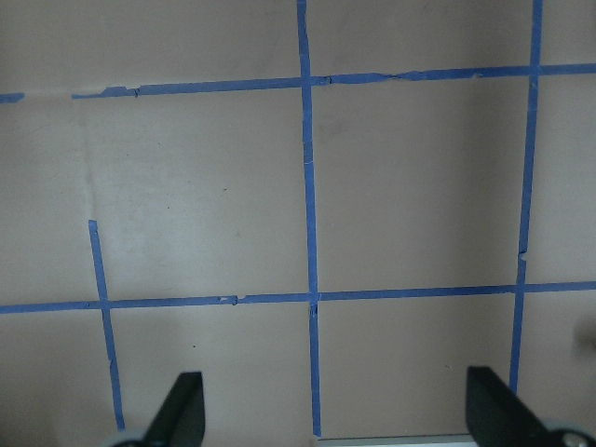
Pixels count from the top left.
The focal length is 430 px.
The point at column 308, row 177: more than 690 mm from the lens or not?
no
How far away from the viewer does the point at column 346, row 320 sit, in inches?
It's roughly 20.2 in from the lens.
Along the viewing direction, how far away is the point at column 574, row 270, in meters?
The camera is 0.496 m from the point at column 574, row 270.
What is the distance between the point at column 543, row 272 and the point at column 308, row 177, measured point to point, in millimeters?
Just about 291 mm.
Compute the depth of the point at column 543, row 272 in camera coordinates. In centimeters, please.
That's 49.7 cm.
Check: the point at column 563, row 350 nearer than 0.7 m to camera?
yes
